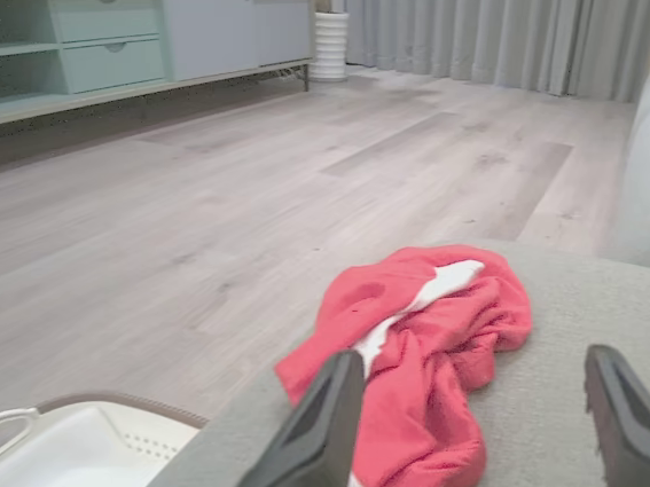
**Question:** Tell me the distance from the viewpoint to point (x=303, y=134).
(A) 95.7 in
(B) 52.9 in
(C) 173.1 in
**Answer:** A

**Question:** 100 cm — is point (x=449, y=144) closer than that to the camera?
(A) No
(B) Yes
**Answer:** A

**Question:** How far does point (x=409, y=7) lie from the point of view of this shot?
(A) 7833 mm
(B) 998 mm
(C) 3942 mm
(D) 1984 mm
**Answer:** C

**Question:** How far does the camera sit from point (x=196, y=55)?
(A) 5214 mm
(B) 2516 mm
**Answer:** B

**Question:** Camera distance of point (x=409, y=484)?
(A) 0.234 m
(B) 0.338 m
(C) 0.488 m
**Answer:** A

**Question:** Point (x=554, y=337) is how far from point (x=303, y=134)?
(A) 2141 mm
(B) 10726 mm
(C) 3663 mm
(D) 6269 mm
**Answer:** A

